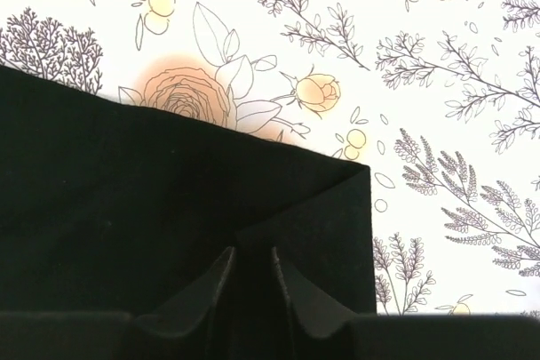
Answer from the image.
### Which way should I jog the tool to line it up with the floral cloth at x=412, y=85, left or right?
Right.

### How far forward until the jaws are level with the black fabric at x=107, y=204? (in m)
~0.012 metres.

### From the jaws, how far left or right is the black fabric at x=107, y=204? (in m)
Left by 0.060 metres.

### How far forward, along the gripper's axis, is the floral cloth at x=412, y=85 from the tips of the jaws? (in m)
~0.058 metres.

